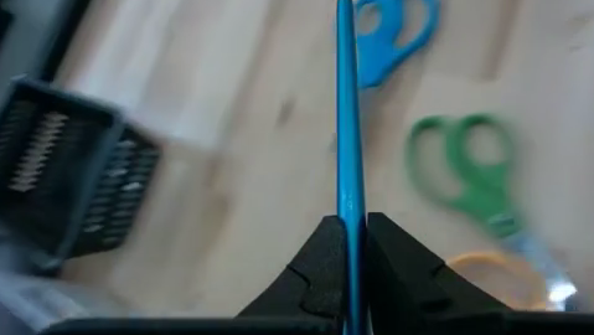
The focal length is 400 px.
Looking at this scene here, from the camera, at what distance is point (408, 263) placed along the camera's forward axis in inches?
2.96

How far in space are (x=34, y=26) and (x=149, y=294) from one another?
2.579 m

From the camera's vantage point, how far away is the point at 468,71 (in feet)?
0.755

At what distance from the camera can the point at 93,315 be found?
0.837ft

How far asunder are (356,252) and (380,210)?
5.67 inches

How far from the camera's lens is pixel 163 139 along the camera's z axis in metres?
0.320

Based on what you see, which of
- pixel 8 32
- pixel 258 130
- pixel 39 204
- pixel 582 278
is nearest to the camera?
pixel 582 278

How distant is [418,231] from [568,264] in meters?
0.071

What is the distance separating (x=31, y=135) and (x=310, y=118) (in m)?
0.261

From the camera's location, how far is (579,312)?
0.584ft

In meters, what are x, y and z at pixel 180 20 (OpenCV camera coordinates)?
(-0.101, -0.128, 0.352)

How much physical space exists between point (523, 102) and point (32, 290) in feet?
1.016

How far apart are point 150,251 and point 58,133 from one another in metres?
0.165

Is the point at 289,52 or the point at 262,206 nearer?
the point at 262,206

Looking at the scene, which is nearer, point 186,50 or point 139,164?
point 139,164

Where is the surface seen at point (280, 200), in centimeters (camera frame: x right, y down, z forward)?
(-1.0, 2.1, 26.0)

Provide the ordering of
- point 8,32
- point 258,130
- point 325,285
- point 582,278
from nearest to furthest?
point 325,285
point 582,278
point 258,130
point 8,32

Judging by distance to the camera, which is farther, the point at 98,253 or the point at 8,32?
the point at 8,32

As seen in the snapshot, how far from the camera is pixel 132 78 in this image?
1.170 ft

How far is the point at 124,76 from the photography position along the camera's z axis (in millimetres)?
363

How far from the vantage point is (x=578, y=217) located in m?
0.188

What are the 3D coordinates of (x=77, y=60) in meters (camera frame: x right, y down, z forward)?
(-0.217, -0.106, 0.402)

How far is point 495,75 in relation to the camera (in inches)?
8.78
